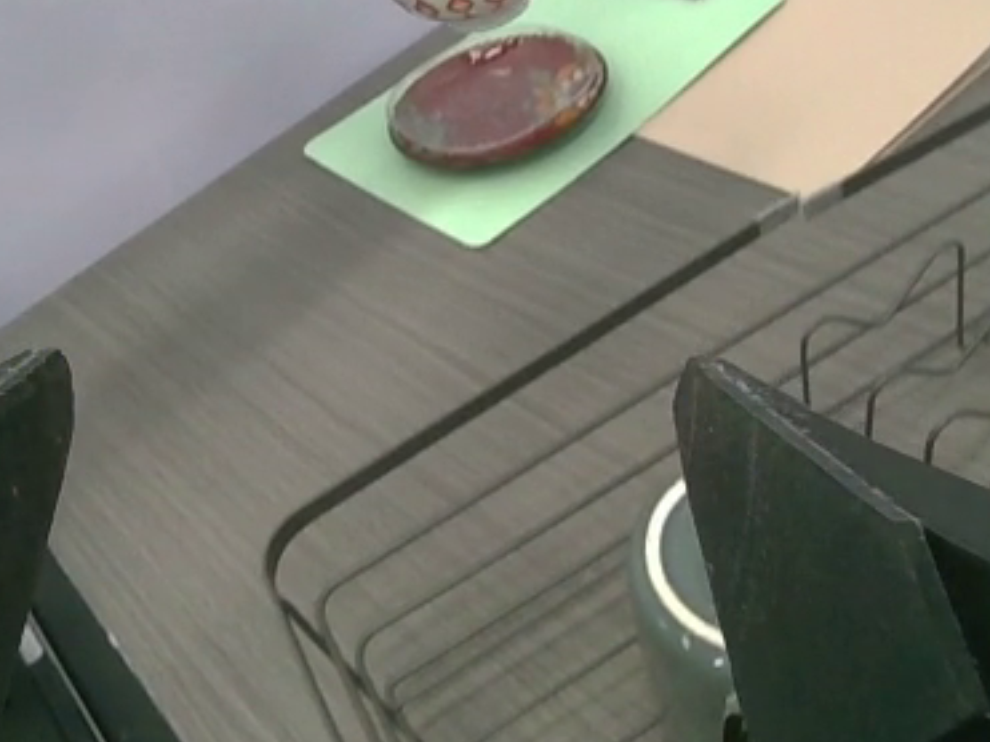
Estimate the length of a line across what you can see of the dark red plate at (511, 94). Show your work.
True size: about 15.4 cm
Opposite edges: (396, 144), (601, 59)
Apparent size = sqrt((601 - 396)^2 + (144 - 59)^2) = 222 px
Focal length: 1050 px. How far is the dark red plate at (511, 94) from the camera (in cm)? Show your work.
Depth = focal length * true size / apparent size = 1050 * 15.4 / 222 = 72.8 cm
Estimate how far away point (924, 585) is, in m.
0.081
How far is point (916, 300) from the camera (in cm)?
50.8
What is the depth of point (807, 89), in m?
0.654
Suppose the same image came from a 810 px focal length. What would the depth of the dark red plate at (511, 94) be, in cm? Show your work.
Depth = focal length * true size / apparent size = 810 * 15.4 / 222 = 56.2 cm
